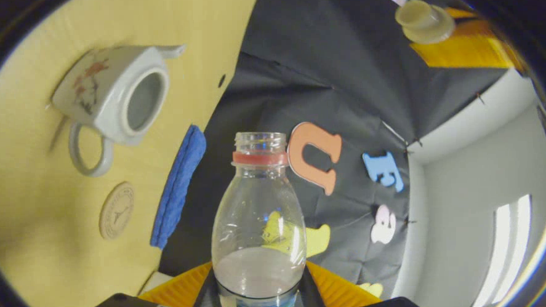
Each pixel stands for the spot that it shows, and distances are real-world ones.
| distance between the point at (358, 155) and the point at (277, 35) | 0.862 m. |
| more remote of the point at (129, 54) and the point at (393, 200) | The point at (393, 200). |
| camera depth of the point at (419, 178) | 2.277 m. |
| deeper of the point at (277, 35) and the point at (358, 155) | The point at (358, 155). |
